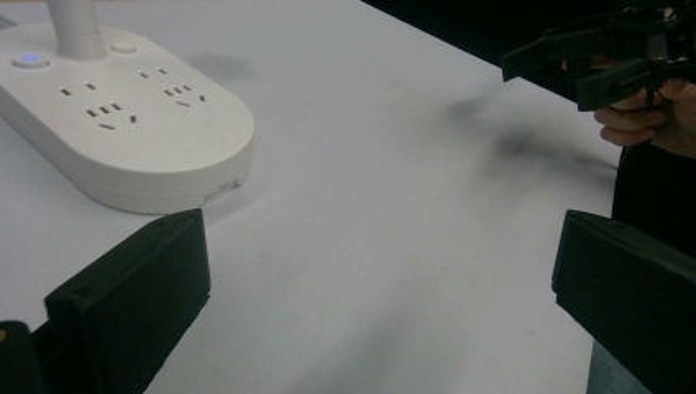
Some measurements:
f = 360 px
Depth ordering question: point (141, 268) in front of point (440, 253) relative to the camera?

yes

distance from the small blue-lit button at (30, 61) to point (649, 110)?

approx. 43.7 cm

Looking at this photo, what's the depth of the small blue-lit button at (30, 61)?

approx. 19.8 cm

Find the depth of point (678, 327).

approx. 6.0 cm

